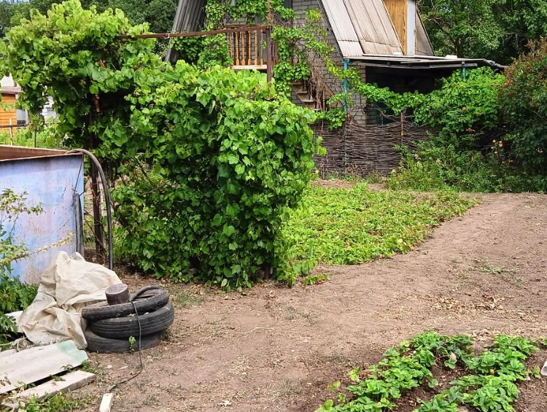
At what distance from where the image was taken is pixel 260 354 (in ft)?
16.8

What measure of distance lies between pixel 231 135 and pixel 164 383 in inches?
105

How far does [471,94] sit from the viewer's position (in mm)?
15462

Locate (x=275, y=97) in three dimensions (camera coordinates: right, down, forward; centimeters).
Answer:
(2, -118, 679)

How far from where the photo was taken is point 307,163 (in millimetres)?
6662

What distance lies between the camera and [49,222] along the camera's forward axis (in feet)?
20.8

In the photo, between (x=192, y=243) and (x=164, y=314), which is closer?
(x=164, y=314)

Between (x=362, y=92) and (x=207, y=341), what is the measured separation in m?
13.2

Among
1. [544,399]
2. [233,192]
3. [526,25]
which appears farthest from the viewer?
[526,25]

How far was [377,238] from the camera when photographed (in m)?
9.20

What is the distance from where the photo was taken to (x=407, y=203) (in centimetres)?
1218

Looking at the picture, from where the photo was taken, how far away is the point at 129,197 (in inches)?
292

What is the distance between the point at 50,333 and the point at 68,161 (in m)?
1.96

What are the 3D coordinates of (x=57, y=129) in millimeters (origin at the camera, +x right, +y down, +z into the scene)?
(-2525, -913, 7707)

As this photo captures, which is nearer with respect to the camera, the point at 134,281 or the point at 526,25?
the point at 134,281

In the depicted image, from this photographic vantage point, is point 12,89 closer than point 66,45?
No

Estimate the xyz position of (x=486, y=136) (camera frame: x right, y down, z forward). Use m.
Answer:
(5.50, -1.78, 15.59)

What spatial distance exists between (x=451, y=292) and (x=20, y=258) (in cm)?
432

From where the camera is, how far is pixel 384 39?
2149cm

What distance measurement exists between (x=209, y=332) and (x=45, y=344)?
131 centimetres

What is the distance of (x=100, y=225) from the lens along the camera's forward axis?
25.1ft

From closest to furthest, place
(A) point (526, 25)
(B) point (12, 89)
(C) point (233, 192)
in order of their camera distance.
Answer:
(C) point (233, 192) → (A) point (526, 25) → (B) point (12, 89)

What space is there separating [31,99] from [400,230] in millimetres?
5463
